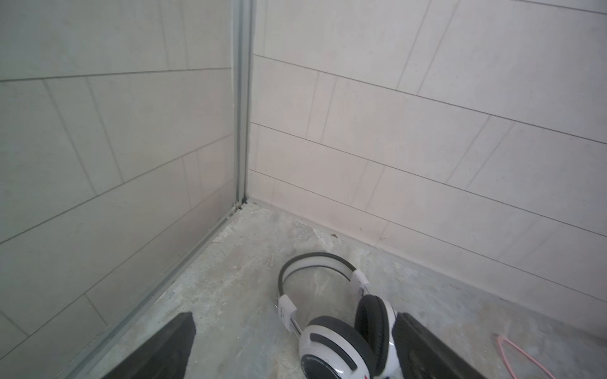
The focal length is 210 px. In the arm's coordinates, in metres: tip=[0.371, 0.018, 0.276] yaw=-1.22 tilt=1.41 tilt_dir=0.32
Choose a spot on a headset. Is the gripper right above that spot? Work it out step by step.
Headset: pixel (342, 351)
Going straight down, the gripper lands: below the picture
Gap right in the picture: about 0.094 m
Gap up in the picture: about 0.059 m
Picture right, in the arm's axes = (cos(yaw), sin(yaw)) = (cos(-1.22), sin(-1.22)) = (0.344, -0.939)
Picture up, in the arm's axes = (-sin(yaw), cos(yaw)) = (0.939, 0.344)
Move = gap right * picture right + gap up * picture up = 0.094 * (0.344, -0.939) + 0.059 * (0.939, 0.344) = (0.088, -0.068) m
Target = tip + move = (0.371, 0.018) + (0.088, -0.068) = (0.459, -0.050) m
Distance to move = sqrt(0.088^2 + (-0.068)^2) = 0.111 m
Lined up (within 0.02 m)? 0.111 >= 0.02, so no
